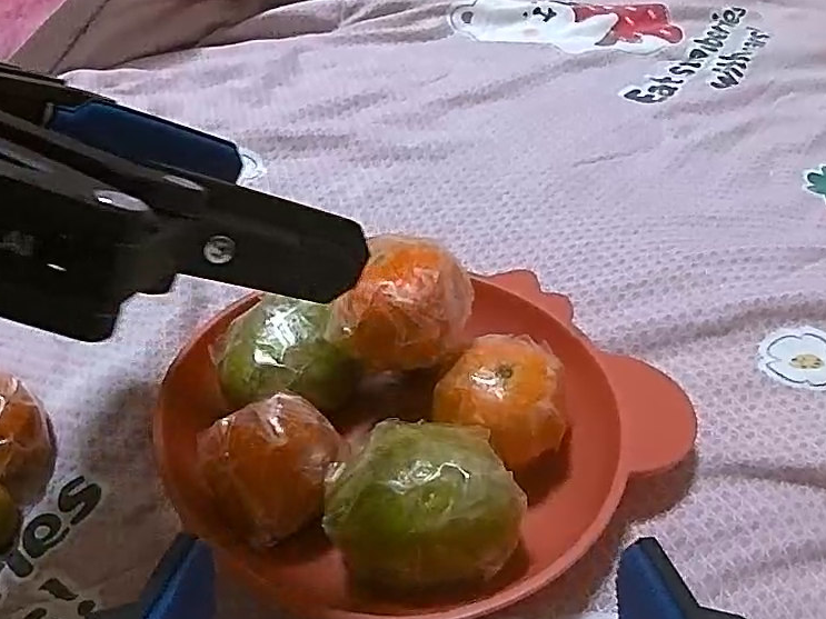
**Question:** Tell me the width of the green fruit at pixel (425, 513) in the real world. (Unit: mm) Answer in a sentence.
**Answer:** The span of the green fruit at pixel (425, 513) from edge to edge is 49mm.

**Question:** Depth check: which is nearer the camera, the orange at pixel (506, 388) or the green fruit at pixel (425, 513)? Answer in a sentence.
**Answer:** For the orange at pixel (506, 388) versus the green fruit at pixel (425, 513), closer to the camera is the green fruit.

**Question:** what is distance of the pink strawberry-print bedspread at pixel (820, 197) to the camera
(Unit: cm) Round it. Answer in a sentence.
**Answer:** The camera is separated from the pink strawberry-print bedspread at pixel (820, 197) by 29cm.

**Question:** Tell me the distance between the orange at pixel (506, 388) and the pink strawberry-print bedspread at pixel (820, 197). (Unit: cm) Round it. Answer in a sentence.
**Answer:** From the orange at pixel (506, 388) to the pink strawberry-print bedspread at pixel (820, 197) it is 22cm.

